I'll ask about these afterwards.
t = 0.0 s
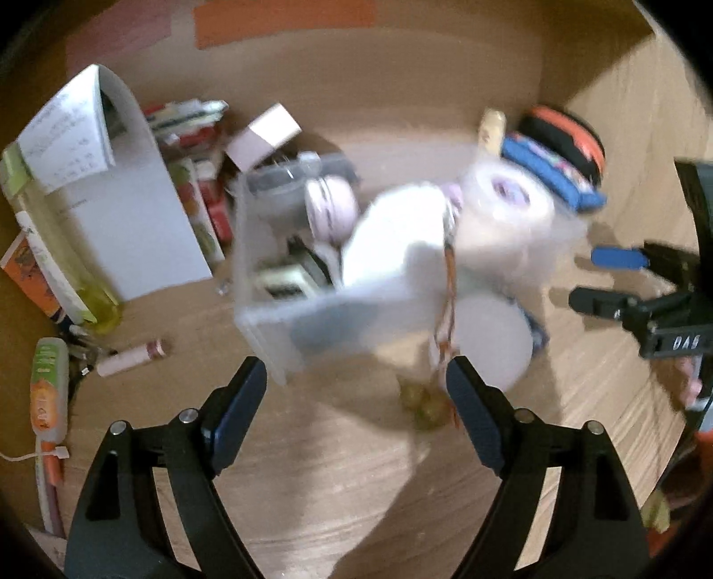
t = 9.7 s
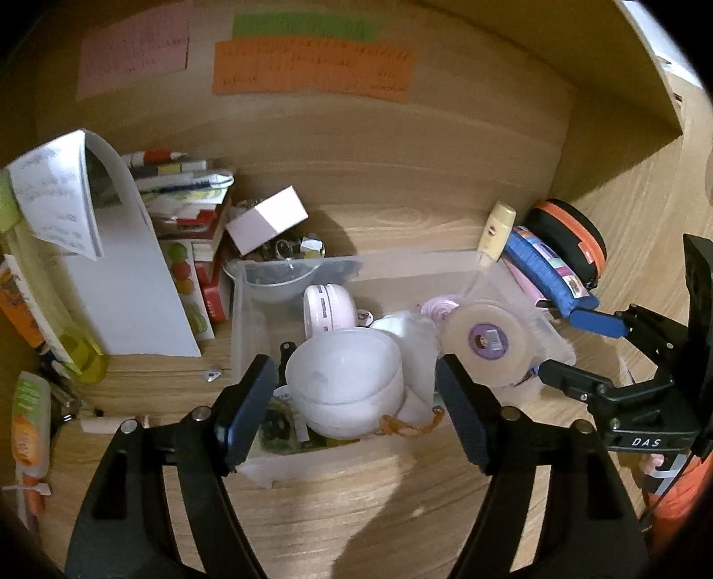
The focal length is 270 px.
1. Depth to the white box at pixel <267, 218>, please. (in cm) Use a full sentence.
The white box at pixel <267, 218> is at a depth of 23.0 centimeters.
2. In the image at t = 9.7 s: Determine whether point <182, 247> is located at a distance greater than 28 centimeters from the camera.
No
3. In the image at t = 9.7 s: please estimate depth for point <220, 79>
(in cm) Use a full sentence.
The distance from the camera to point <220, 79> is 18.6 centimeters.
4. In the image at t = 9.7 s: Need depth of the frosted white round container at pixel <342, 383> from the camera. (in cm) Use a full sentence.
Along the camera's viewing axis, the frosted white round container at pixel <342, 383> is 13.1 centimeters out.
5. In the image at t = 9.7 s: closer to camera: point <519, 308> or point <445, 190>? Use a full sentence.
When point <519, 308> and point <445, 190> are compared by distance to the camera, the closer is point <519, 308>.
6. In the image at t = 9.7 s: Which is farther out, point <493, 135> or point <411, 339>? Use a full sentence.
From the camera's viewpoint, the farther of point <493, 135> and point <411, 339> is point <493, 135>.
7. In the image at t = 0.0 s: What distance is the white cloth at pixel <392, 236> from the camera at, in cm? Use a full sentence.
The depth at the white cloth at pixel <392, 236> is 14.8 centimeters.
